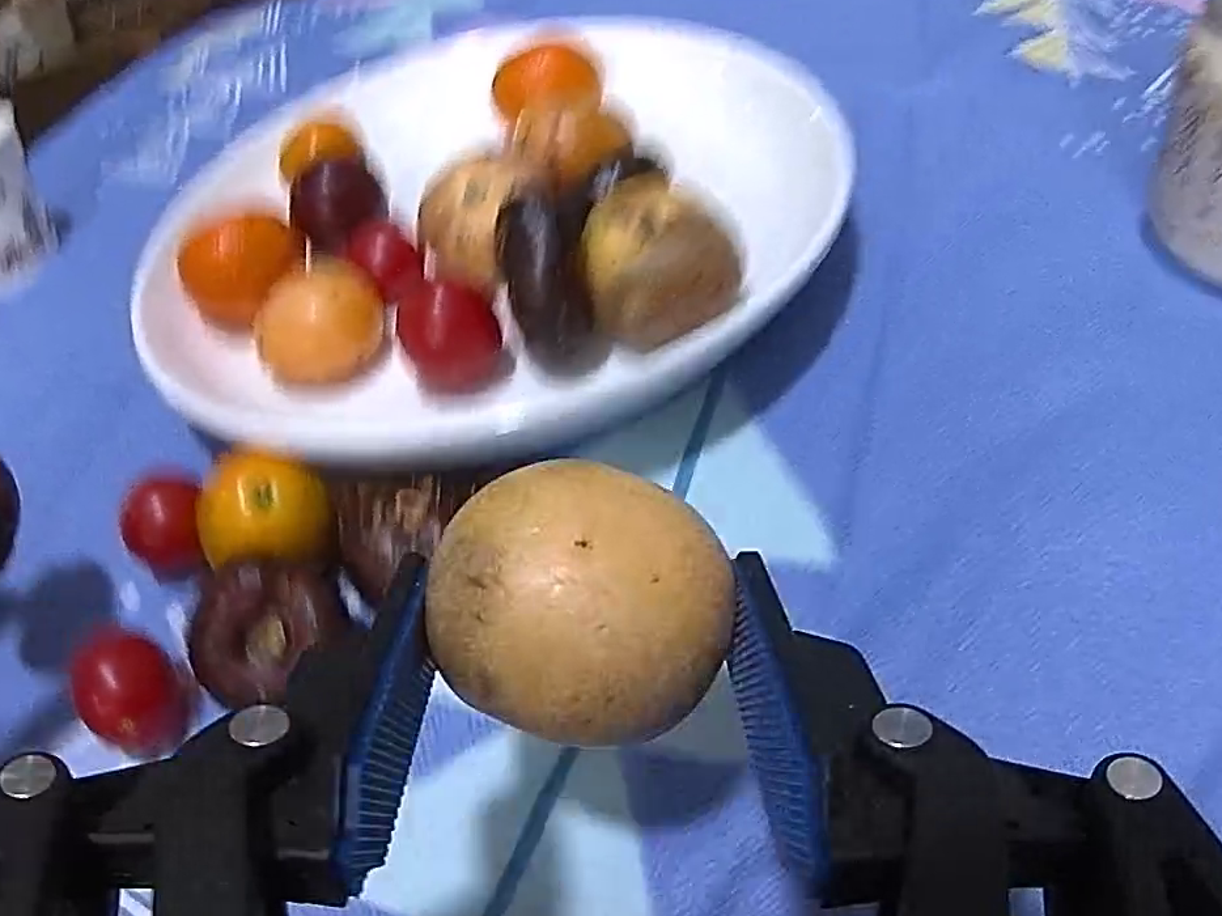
Query: Would getting the white plate at (735, 118) to the small tan round fruit at (576, 585) involve moving it closer to the camera or farther from the camera?
Result: closer
Query: In image coordinates, must the white plate at (735, 118) move up or down to reach the small tan round fruit at (576, 585)?
Result: down
Query: For a robot that picked up the dark fruit at (263, 614), which way would it carry it to reach the small tan round fruit at (576, 585), left or right in the frame?
Result: right
Query: Which direction, right or left, would a robot push the white plate at (735, 118) to get it to the dark fruit at (263, 614)?
Result: left
